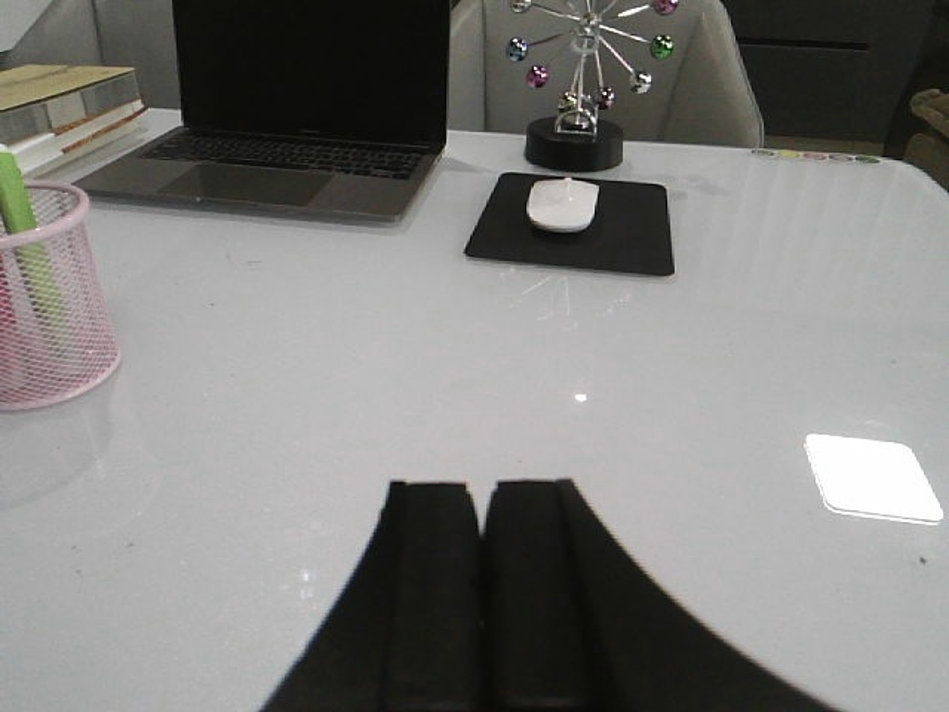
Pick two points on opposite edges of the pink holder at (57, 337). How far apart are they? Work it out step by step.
Actual size ≈ 12.1 cm
Edge pixels: (60, 184), (60, 401)
Apparent size = 401 − 184 = 217 px
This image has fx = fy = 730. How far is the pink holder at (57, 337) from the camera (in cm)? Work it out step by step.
Depth = focal length × actual size ÷ apparent size = 730 × 12.1 ÷ 217 = 40.7 cm
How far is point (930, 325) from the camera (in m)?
0.50
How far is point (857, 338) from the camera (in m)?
0.48
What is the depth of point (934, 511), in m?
0.35
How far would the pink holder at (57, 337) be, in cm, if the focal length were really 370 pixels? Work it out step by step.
Depth = focal length × actual size ÷ apparent size = 370 × 12.1 ÷ 217 = 20.6 cm
